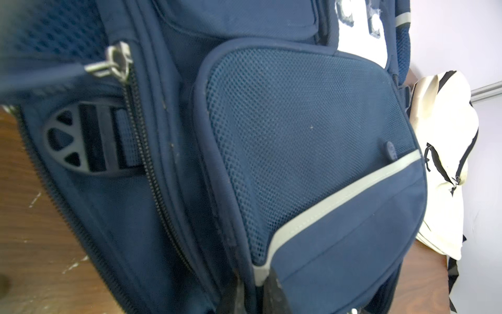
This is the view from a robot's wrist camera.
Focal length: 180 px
Select left or right: where is the zip slider at [115, 67] relative to the gripper in the picture?
A. right
B. left
Answer: B
In the camera image, which side of the gripper is the black zipper at [131, 90] on: left or right?
A. right
B. left
Answer: B
Will moving the gripper forward by 1 in undershoot the black zipper at [131, 90] at the fingertips?
A. Yes
B. No
Answer: B
